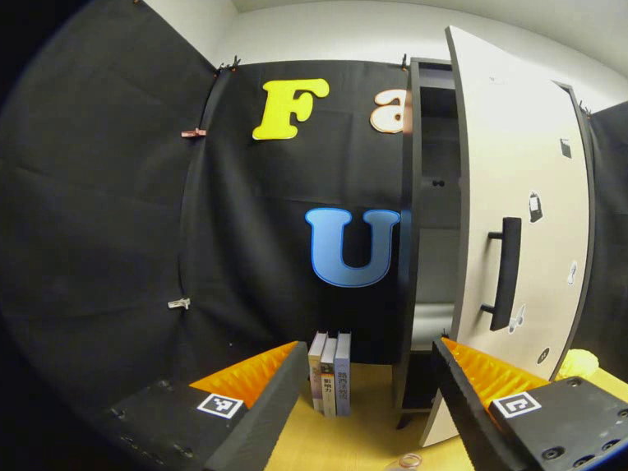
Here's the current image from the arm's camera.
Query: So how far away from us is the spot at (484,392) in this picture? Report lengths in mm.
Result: 71 millimetres
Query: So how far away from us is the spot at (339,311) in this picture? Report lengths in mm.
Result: 876 millimetres
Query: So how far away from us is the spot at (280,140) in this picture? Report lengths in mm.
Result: 896 millimetres
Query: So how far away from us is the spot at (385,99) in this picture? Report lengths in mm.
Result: 840 millimetres
